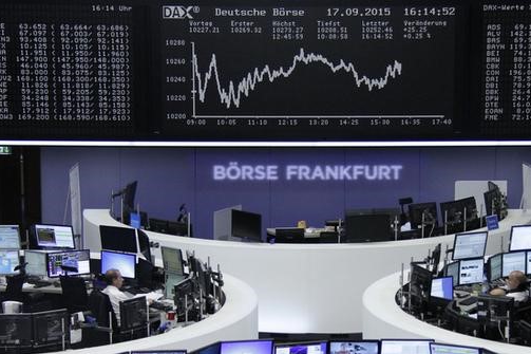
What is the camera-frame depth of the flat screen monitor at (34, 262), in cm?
1357.0
